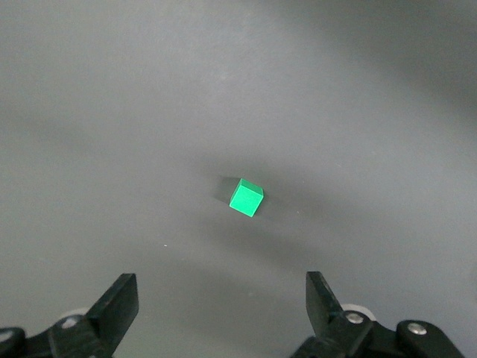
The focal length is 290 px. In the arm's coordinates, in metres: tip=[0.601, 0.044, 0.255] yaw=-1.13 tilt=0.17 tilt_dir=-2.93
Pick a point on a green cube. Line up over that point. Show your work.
Green cube: at (247, 197)
Spot straight below the gripper: (240, 182)
Error right in the image ~ 0.010 m
Error up in the image ~ -0.018 m
Image right, in the arm's axes = (cos(yaw), sin(yaw)) = (cos(-1.13), sin(-1.13)) = (0.427, -0.904)
Image up, in the arm's axes = (-sin(yaw), cos(yaw)) = (0.904, 0.427)
Move = error right * image right + error up * image up = 0.010 * (0.427, -0.904) + (-0.018) * (0.904, 0.427) = (-0.012, -0.017) m
Goal = tip + move = (0.601, 0.044) + (-0.012, -0.017) = (0.589, 0.027) m
Length of the move = sqrt((-0.012)**2 + (-0.017)**2) = 0.021 m
Already lined up (within 0.02 m)? 0.021 >= 0.02, so no
